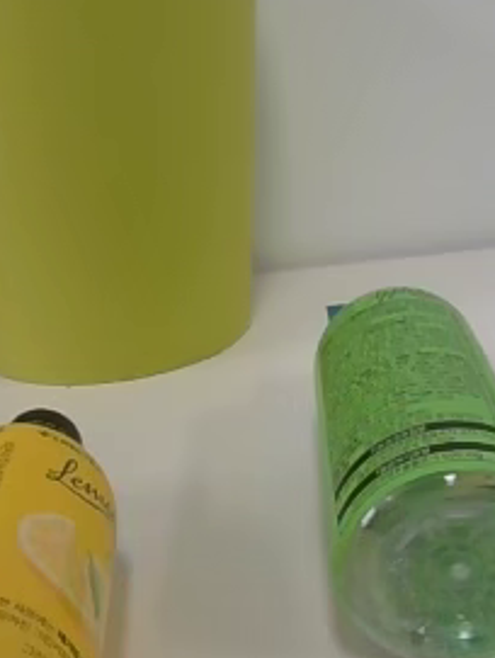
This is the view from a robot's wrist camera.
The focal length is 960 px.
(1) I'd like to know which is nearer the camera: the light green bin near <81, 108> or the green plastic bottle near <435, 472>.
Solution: The green plastic bottle
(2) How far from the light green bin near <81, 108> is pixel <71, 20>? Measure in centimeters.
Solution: About 3.6 centimeters
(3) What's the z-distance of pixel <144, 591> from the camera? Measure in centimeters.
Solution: About 30.9 centimeters
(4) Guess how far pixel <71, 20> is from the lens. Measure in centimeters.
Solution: About 42.4 centimeters
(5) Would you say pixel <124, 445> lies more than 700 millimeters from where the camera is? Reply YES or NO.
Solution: NO
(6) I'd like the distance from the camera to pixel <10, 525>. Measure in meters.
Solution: About 0.233 meters
